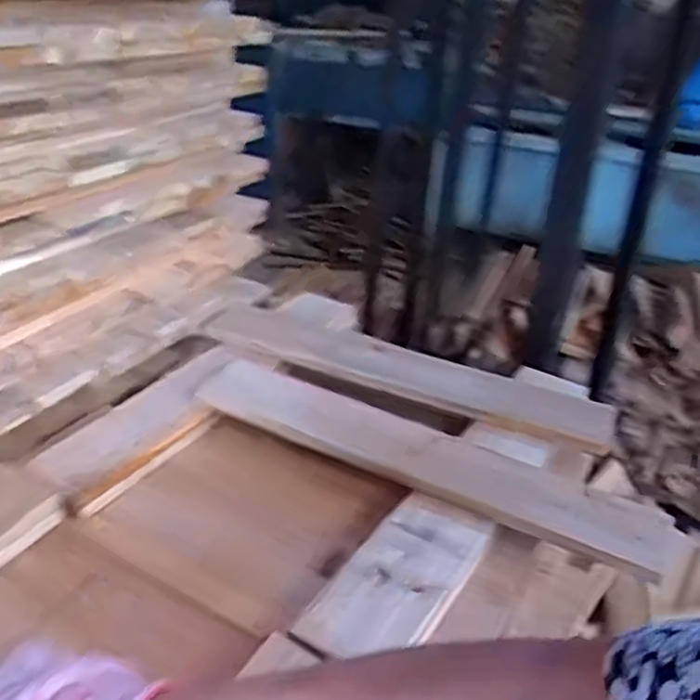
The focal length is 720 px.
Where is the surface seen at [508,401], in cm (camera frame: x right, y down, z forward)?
(17.6, 5.7, 80.2)

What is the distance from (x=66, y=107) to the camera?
27.42 inches

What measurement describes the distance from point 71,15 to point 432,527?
0.590 meters

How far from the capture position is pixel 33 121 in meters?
0.675

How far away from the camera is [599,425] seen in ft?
2.562

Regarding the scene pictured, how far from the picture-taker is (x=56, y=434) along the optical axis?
0.844 m

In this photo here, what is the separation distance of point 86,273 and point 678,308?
4.909 ft

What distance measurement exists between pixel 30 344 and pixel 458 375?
474 mm

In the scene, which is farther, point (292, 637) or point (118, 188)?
point (118, 188)

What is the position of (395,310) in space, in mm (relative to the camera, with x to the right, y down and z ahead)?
(164, -141, 2562)

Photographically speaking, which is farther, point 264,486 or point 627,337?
point 627,337

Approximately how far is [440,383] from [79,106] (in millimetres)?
483

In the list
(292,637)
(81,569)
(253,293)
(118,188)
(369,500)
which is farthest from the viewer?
(253,293)

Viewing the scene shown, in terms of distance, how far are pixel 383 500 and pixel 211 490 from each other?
0.173 meters

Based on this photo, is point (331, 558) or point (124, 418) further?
point (124, 418)

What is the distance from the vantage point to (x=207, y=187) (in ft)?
2.973

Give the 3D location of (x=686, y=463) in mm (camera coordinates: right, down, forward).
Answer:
(851, 288, 1820)

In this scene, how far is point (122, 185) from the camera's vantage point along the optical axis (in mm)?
794

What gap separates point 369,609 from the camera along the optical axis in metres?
0.570

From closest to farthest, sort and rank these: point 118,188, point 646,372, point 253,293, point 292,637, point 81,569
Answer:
point 292,637 < point 81,569 < point 118,188 < point 253,293 < point 646,372

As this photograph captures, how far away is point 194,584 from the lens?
0.617m

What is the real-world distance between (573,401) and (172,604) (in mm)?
479

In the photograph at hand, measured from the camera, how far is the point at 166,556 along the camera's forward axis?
0.641m
